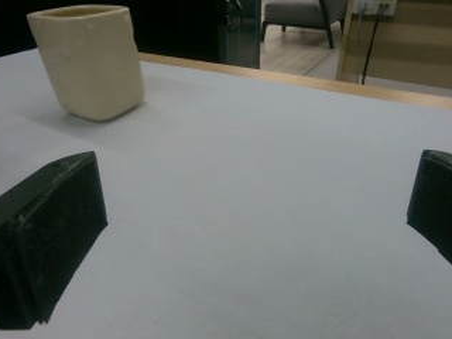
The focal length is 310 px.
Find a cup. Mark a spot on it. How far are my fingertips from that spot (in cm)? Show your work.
Where the fingertips would meet: pixel (258, 187), depth ~ 11.2 cm
Cup: pixel (81, 33), depth ~ 28.7 cm
Ahead = object depth - fingertip depth = 28.7 - 11.2 = 17.5 cm
Right of the fingertips ~ -15.2 cm
Down from the fingertips ~ -13.5 cm
Total distance = sqrt(ahead**2 + right**2 + down**2) = sqrt(17.5**2 + (-15.2)**2 + (-13.5)**2) = 26.8 cm
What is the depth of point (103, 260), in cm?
19.1
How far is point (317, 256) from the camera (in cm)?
18.8
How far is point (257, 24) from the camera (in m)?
2.021
